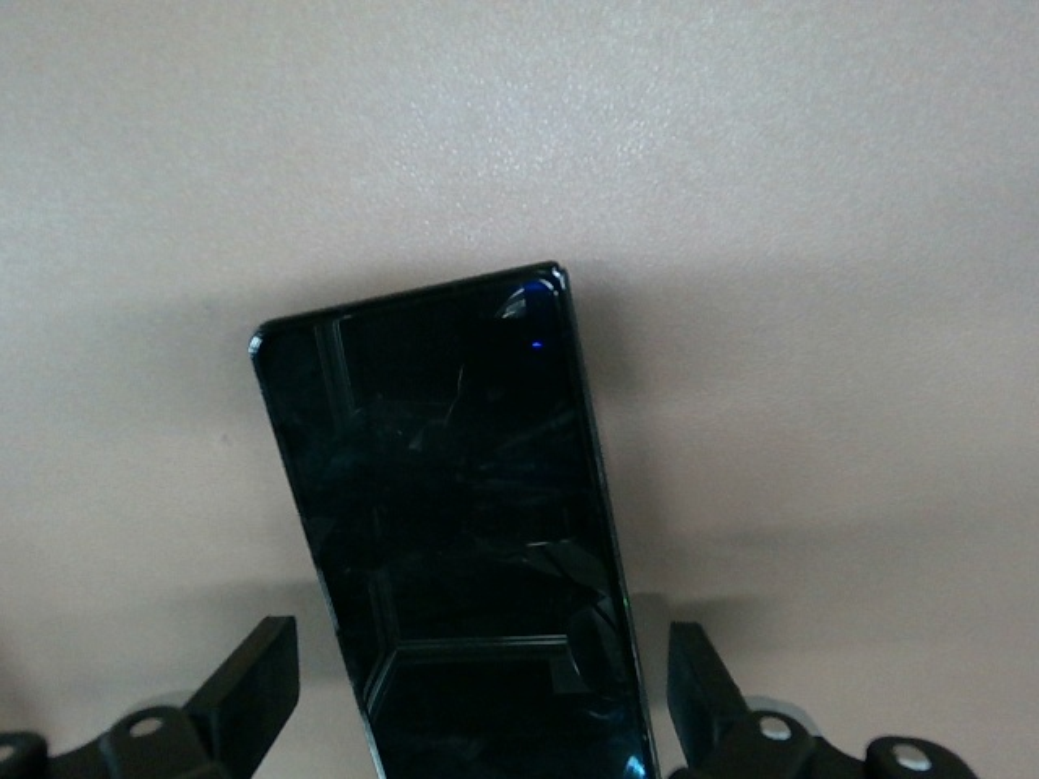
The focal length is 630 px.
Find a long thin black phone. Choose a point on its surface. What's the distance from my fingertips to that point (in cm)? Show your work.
Where the fingertips would meet: pixel (485, 634), depth ≈ 16.4 cm
Long thin black phone: pixel (431, 409), depth ≈ 12.6 cm
Ahead = object depth − fingertip depth = 12.6 − 16.4 = -3.8 cm
Right of the fingertips ≈ -0.8 cm
Down from the fingertips ≈ -6.0 cm
Total distance = √(ahead² + right² + down²) = √((-3.8)² + (-0.8)² + (-6.0)²) = 7.1 cm
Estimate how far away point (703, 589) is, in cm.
15.6
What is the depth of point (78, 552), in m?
0.156
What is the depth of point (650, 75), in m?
0.127
